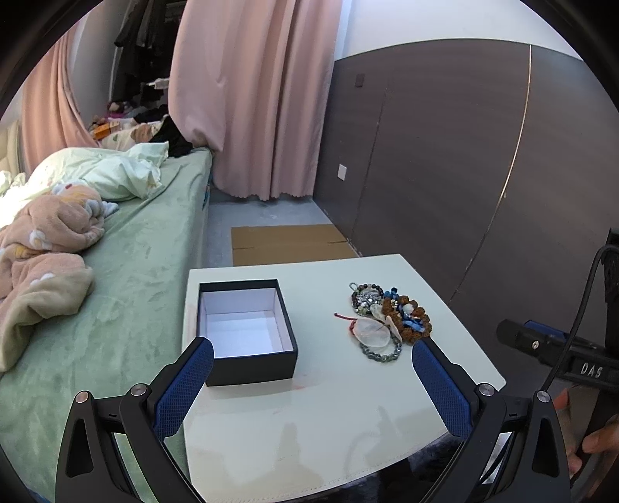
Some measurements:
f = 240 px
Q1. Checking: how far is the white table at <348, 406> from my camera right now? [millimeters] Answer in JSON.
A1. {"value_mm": 235}

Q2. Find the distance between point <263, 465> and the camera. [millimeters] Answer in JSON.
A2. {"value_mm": 167}

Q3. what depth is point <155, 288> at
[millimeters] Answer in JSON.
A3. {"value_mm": 329}

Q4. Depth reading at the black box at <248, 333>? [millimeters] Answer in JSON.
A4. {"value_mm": 298}

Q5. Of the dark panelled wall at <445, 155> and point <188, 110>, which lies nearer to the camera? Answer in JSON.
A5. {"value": "dark panelled wall at <445, 155>"}

